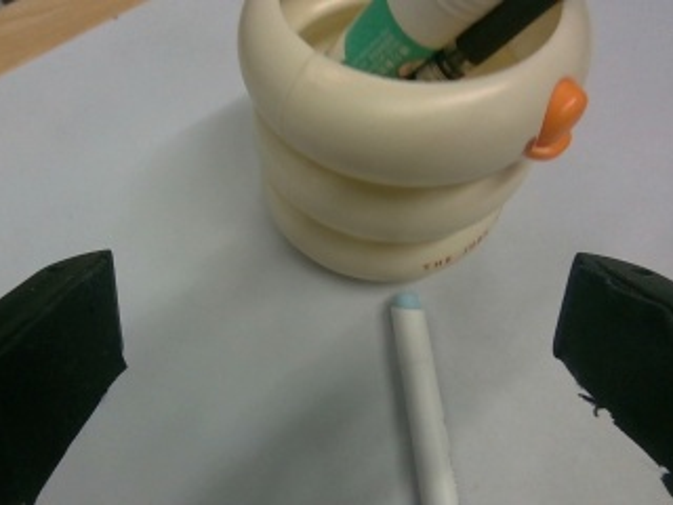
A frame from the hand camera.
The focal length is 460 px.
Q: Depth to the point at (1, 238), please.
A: About 7.8 in
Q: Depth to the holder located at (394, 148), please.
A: About 4.7 in
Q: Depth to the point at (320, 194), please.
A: About 5.8 in
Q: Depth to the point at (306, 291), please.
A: About 7.6 in
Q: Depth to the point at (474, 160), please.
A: About 4.8 in
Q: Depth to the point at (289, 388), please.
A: About 6.8 in
